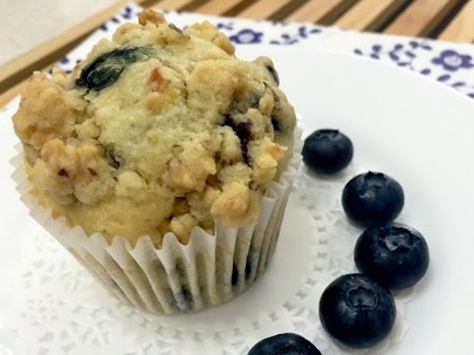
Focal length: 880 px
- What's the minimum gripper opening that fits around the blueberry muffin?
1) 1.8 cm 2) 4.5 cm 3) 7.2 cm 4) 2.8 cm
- 3
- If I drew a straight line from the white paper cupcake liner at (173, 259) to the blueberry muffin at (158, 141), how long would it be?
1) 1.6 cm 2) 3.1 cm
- 2
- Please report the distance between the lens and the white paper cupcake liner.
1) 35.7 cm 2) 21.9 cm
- 2
